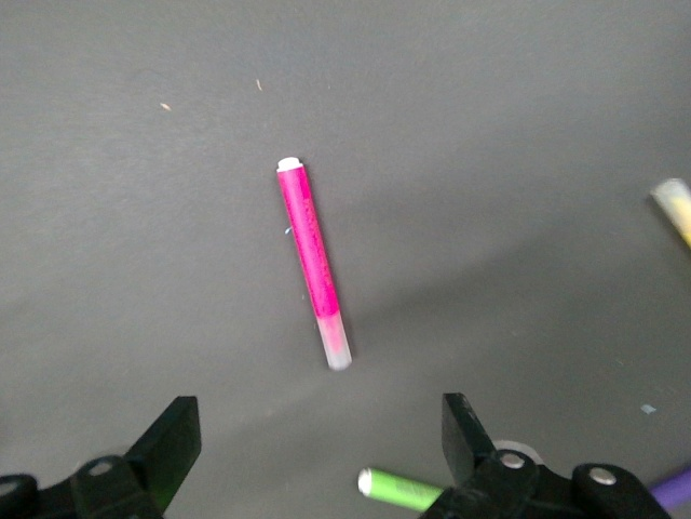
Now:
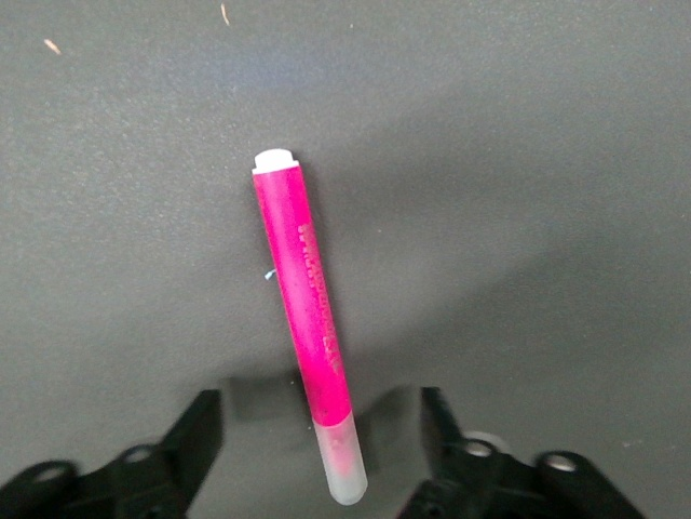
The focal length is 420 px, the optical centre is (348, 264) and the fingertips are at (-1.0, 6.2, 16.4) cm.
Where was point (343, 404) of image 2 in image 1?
[334, 304]
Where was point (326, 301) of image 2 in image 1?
[321, 243]
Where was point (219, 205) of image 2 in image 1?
[258, 191]
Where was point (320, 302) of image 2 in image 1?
[317, 244]
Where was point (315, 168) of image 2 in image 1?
[312, 167]
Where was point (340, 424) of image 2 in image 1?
[332, 317]
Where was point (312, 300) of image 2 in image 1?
[312, 241]
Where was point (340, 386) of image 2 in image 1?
[332, 294]
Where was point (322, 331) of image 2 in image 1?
[319, 260]
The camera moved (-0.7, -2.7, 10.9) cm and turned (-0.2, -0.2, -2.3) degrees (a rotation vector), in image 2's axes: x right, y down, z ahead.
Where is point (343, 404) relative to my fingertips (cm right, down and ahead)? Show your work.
Same point in image 1: (334, 304)
Lens distortion: small
With the camera's turn undone = (334, 304) rotated by (0.2, 0.2, 2.3) degrees = (334, 302)
Parallax in y = 302 - 404 = -102 px
Pixels from centre = 302 - 264 = 38 px
Depth = (focal length * move down - pixels from centre * move ahead) / parallax = (420 * (-2.7) - 38 * 10.9) / (-102) = (-1134 - 414.2) / (-102) = -1548.2 / (-102) = 15.2 cm
Right of the camera = (x - centre x) * depth / focal length = (343 - 348) * 15.2 / 420 = -0.2 cm
Down from the camera = (y - centre y) * depth / focal length = (404 - 264) * 15.2 / 420 = 5.1 cm
Offset = (right, down, depth) - fingertips = (-0.2, 5.1, 15.2) - (-1.0, 6.2, 16.4) = (0.8, -1.1, -1.2) cm
Between the fingers? maybe
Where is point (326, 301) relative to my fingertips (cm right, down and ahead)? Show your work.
Same point in image 1: (321, 243)
Lens distortion: small
With the camera's turn undone = (321, 243) rotated by (0.2, 0.2, 2.3) degrees = (323, 240)
Parallax in y = 240 - 301 = -61 px
Pixels from centre = 240 - 264 = -24 px
Depth = (focal length * move down - pixels from centre * move ahead) / parallax = (420 * (-2.7) - (-24) * 10.9) / (-61) = (-1134 - (-261.6)) / (-61) = -872.4 / (-61) = 14.3 cm
Right of the camera = (x - centre x) * depth / focal length = (326 - 348) * 14.3 / 420 = -0.7 cm
Down from the camera = (y - centre y) * depth / focal length = (301 - 264) * 14.3 / 420 = 1.3 cm
Offset = (right, down, depth) - fingertips = (-0.7, 1.3, 14.3) - (-1.0, 6.2, 16.4) = (0.3, -4.9, -2.1) cm
Between the fingers? no
